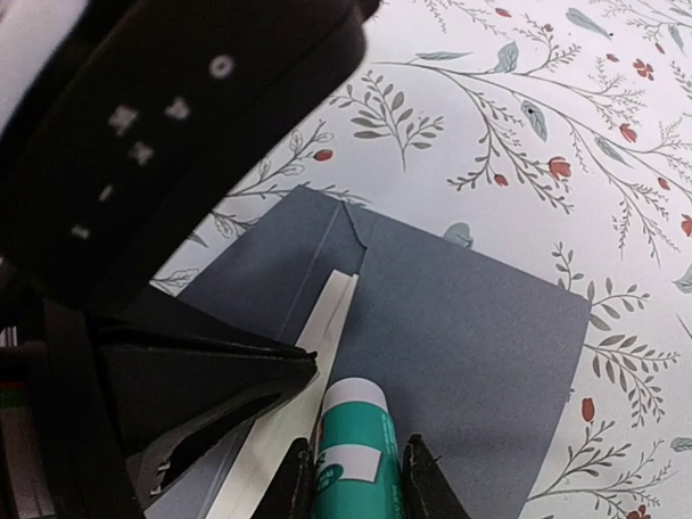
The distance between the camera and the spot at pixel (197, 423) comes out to 3 inches.
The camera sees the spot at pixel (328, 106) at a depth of 7 inches.
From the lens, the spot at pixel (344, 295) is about 6 inches away.
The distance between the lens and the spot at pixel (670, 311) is 5 inches.
